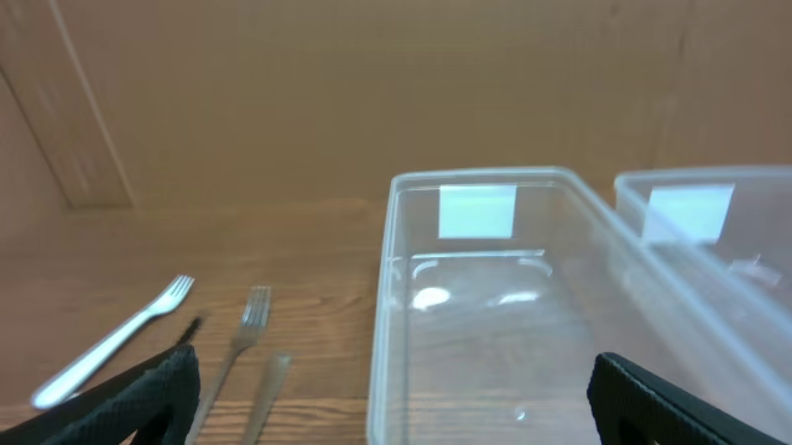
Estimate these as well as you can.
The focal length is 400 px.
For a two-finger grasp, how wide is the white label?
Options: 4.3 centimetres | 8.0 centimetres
8.0 centimetres
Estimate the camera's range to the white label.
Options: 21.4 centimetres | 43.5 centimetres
43.5 centimetres
